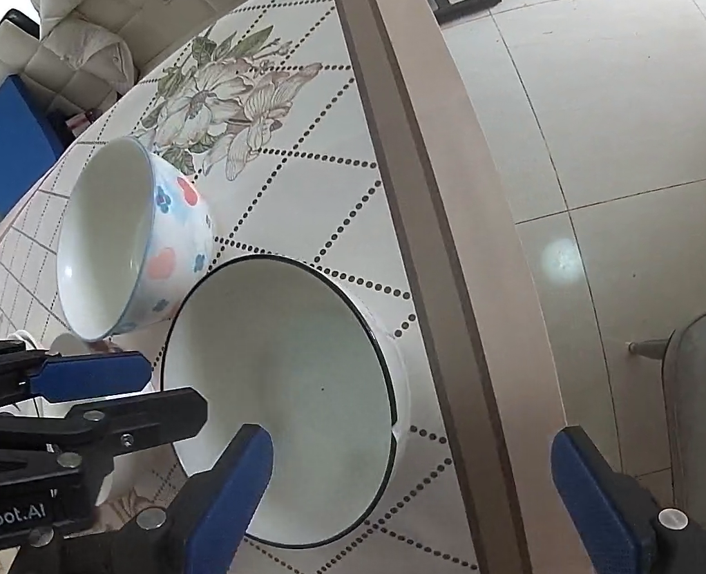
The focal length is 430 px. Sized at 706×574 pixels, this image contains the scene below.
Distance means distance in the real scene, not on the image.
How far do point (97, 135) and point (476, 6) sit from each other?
1.01 m

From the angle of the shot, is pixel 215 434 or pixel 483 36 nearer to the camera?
pixel 215 434

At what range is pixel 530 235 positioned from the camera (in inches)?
33.55

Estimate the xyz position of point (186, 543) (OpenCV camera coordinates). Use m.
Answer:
(-0.034, 0.048, 0.067)

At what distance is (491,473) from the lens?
6.57 inches

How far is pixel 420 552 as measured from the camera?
0.580ft

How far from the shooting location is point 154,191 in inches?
7.33

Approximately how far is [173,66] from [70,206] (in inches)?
5.71

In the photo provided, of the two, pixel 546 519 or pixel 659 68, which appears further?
pixel 659 68

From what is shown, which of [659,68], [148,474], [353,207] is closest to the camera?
[353,207]

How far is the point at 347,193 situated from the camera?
21.1 cm

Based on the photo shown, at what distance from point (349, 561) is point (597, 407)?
75.7cm

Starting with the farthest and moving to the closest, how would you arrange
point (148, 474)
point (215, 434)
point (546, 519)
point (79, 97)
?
1. point (79, 97)
2. point (148, 474)
3. point (215, 434)
4. point (546, 519)

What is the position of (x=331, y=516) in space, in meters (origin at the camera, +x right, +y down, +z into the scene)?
(-0.010, 0.086, 0.145)

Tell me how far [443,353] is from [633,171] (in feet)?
2.79

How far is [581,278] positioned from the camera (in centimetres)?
79.3

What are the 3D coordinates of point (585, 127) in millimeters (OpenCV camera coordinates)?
(508, -372, 809)

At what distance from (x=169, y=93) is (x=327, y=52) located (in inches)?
5.85

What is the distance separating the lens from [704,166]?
2.219 feet

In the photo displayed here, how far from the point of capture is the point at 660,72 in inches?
28.66

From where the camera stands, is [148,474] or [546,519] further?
[148,474]

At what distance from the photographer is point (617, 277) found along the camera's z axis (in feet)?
2.48

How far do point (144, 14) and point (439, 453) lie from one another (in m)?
0.99
